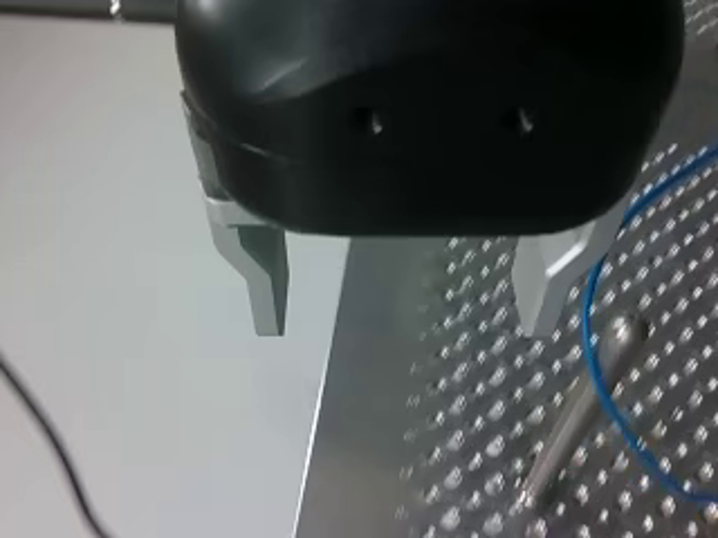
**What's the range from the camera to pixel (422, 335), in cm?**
38.4 cm

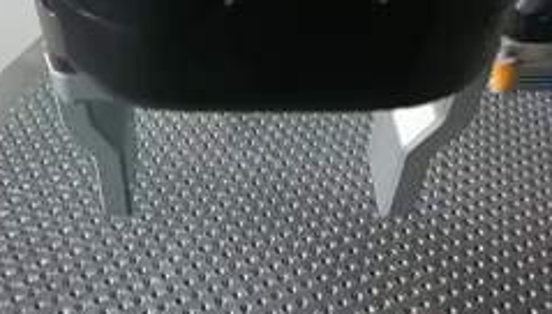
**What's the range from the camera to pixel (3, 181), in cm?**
62.6 cm

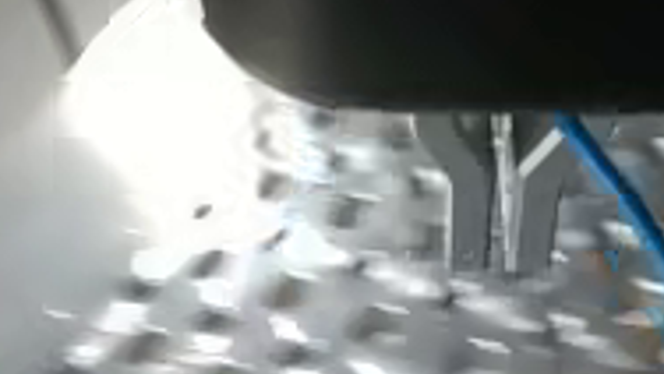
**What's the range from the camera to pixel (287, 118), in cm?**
22.8 cm

